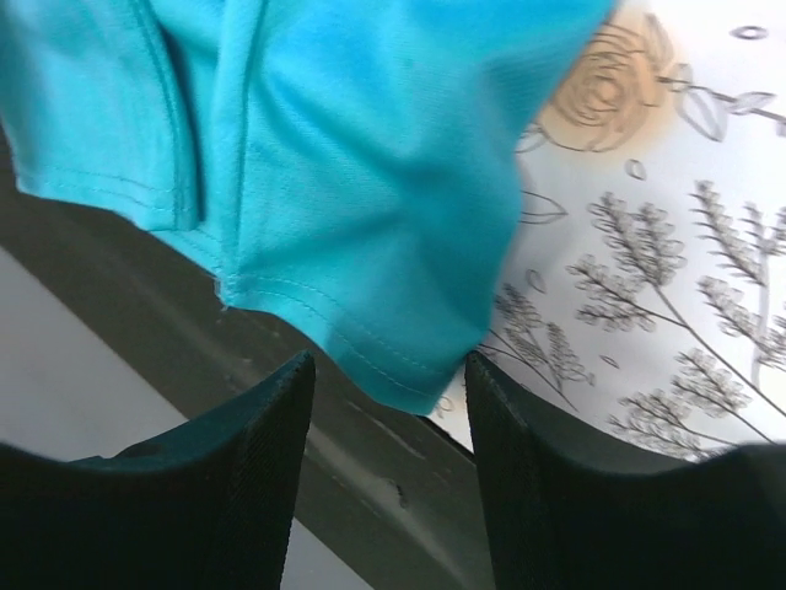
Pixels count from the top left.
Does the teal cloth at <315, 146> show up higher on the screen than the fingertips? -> Yes.
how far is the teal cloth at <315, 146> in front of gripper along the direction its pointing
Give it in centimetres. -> 3 centimetres in the pointing direction.
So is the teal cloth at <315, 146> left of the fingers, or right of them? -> I'm going with left.
